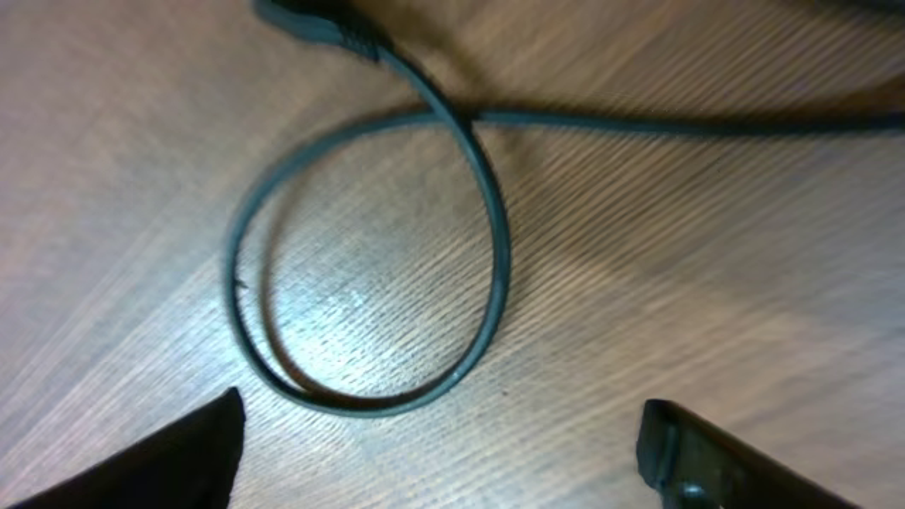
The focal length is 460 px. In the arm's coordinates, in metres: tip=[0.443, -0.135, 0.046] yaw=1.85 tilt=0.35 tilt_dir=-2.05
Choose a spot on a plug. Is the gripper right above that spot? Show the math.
Plug: pixel (325, 21)
Where the gripper would land: (491, 333)
Offset right in the picture ~ -0.050 m
Offset up in the picture ~ 0.093 m
Picture right, in the arm's axes = (cos(yaw), sin(yaw)) = (cos(1.85), sin(1.85)) = (-0.276, 0.961)
Picture up, in the arm's axes = (-sin(yaw), cos(yaw)) = (-0.961, -0.276)
Move = offset right * picture right + offset up * picture up = -0.050 * (-0.276, 0.961) + 0.093 * (-0.961, -0.276) = (-0.076, -0.074) m
Goal = tip + move = (0.443, -0.135) + (-0.076, -0.074) = (0.367, -0.209) m
Length of the move = sqrt((-0.076)**2 + (-0.074)**2) = 0.106 m
Lined up (within 0.02 m)? 0.106 >= 0.02, so no
